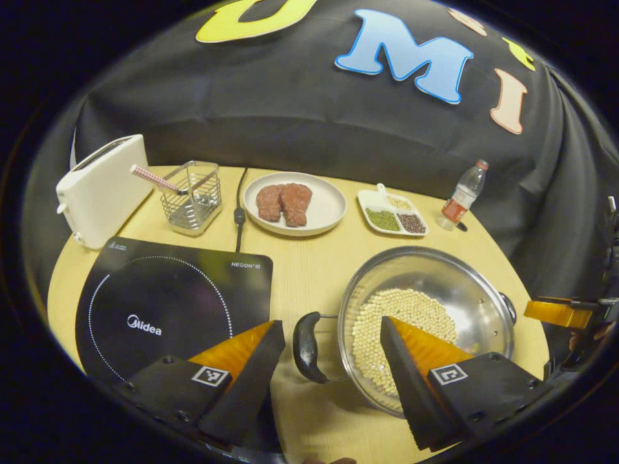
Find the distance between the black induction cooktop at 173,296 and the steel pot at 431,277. 37.0 centimetres.
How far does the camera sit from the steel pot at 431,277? 28.6 centimetres.
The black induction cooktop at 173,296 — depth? 19.0 centimetres.
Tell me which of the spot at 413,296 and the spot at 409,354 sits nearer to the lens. The spot at 409,354.
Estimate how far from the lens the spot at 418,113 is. 39.4 centimetres.
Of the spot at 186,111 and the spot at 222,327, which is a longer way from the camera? The spot at 186,111.
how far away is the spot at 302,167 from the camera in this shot 54.1 centimetres.
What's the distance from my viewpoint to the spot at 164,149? 45.9 centimetres.
